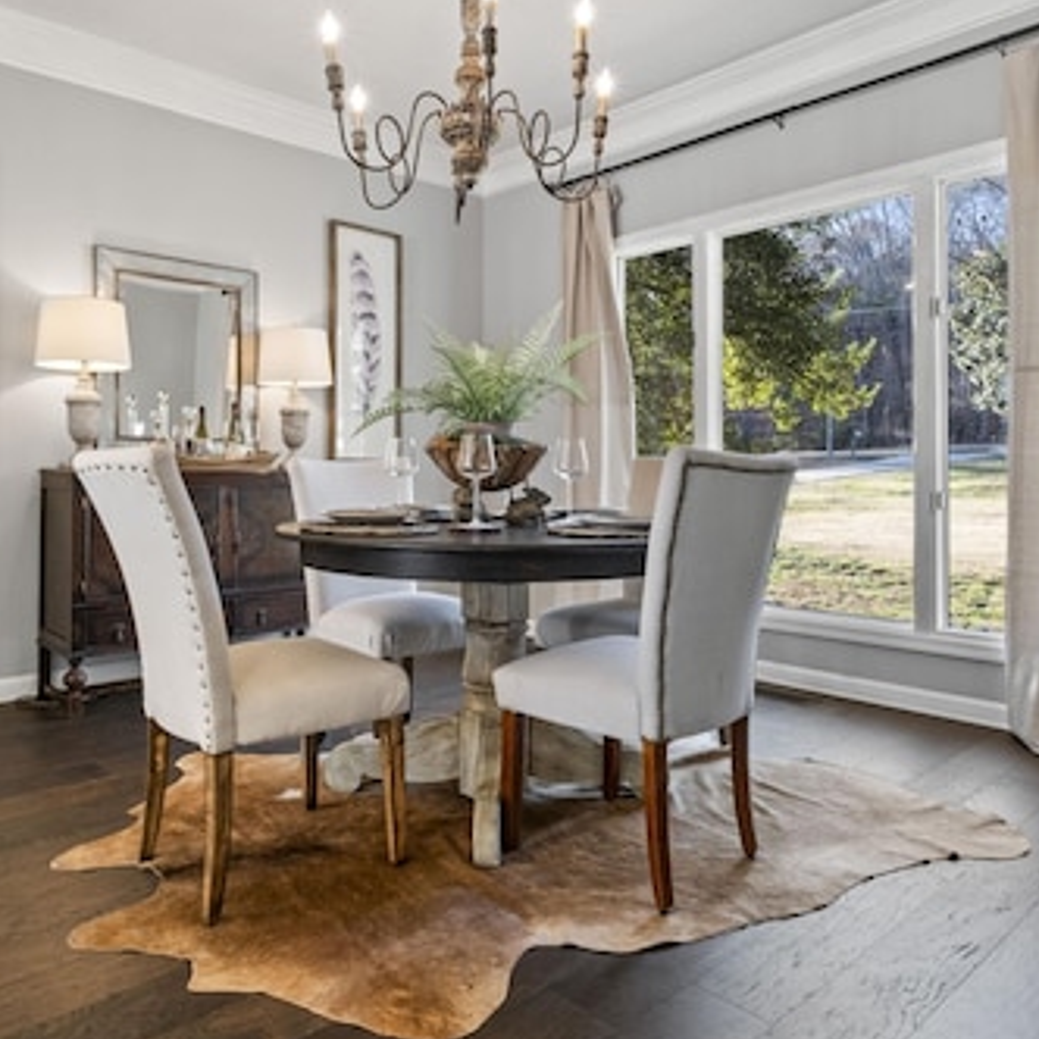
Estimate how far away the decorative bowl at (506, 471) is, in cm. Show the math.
Edges: (424, 447), (545, 455)
True span ≈ 33.2 cm
Apparent span = √((545 - 424)² + (455 - 447)²) = 121 px
Focal length ≈ 930 px
Depth = focal length × true span / apparent span = 930 × 33.2 / 121 = 255.2 cm
